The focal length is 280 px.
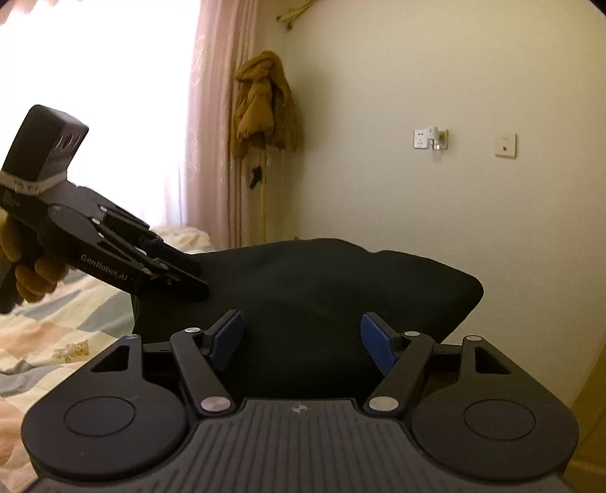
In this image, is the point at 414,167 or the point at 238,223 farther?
the point at 238,223

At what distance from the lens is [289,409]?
5.6 cm

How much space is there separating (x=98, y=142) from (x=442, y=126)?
6.318 feet

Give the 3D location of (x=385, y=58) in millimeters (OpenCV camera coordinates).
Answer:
(433, -1042, 1162)

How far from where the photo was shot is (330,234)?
5.770 ft

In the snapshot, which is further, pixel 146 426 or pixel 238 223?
pixel 238 223

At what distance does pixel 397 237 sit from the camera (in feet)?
4.40

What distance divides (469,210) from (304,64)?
4.953 feet

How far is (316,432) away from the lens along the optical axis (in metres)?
0.05

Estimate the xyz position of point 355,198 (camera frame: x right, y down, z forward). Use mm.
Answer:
(295, -337, 1526)

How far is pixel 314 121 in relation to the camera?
5.538 feet

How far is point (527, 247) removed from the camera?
31.98 inches

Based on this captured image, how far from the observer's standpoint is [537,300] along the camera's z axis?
0.79m

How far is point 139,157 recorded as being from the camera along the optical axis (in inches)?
60.15

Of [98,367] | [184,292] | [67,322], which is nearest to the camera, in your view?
[98,367]

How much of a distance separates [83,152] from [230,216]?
113.4cm

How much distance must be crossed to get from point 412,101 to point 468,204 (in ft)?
1.81

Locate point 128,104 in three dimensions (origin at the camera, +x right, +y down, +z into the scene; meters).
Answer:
(-1.117, -0.998, 1.377)

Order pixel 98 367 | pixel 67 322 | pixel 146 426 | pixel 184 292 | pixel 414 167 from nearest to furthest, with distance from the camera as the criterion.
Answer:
pixel 146 426
pixel 98 367
pixel 184 292
pixel 67 322
pixel 414 167

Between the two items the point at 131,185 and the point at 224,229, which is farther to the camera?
the point at 224,229

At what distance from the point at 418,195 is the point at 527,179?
1.715ft

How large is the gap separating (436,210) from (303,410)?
4.109 feet

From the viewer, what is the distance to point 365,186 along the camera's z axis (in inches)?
57.20
